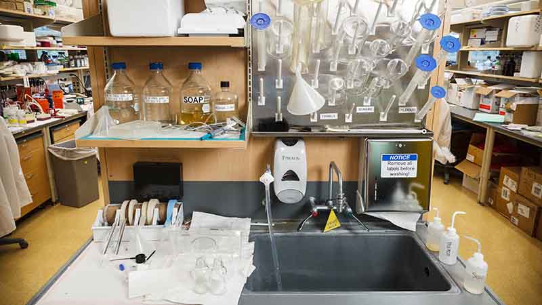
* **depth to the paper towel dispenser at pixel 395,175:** 2.13 m
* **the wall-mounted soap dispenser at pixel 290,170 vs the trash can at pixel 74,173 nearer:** the wall-mounted soap dispenser
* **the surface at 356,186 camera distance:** 2.24 m
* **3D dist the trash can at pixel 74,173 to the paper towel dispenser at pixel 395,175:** 3.06 m
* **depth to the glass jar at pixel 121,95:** 2.03 m
